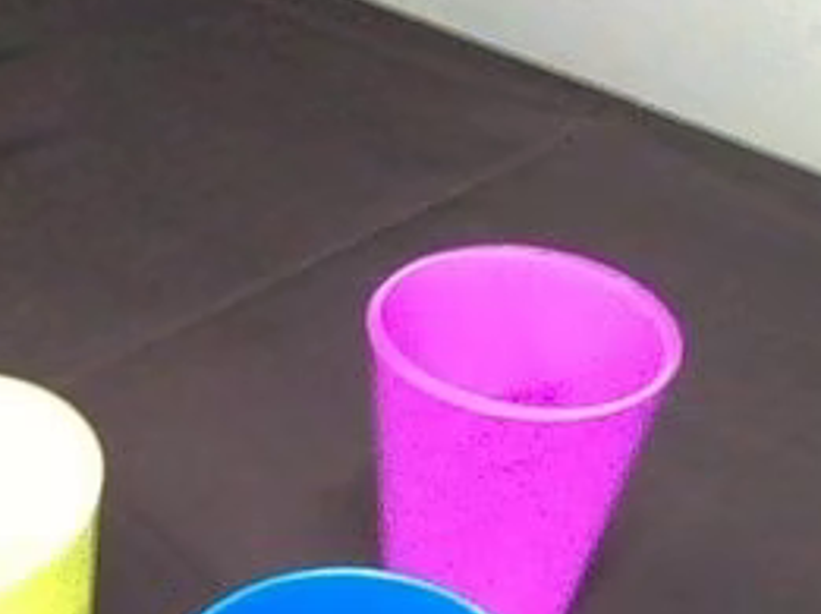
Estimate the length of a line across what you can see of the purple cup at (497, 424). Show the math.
True size ~ 5.7 cm
Opposite edges: (373, 368), (625, 482)
Apparent size = sqrt((625 - 373)**2 + (482 - 368)**2) = 277 px
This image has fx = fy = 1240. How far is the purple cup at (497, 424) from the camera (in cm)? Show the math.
Distance from the camera = focal length * true size / apparent size = 1240 * 5.7 / 277 = 25.5 cm
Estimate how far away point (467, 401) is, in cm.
23.8
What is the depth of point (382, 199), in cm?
47.2
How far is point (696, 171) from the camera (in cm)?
49.4
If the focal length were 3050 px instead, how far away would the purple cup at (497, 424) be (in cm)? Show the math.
Distance from the camera = focal length * true size / apparent size = 3050 * 5.7 / 277 = 62.8 cm
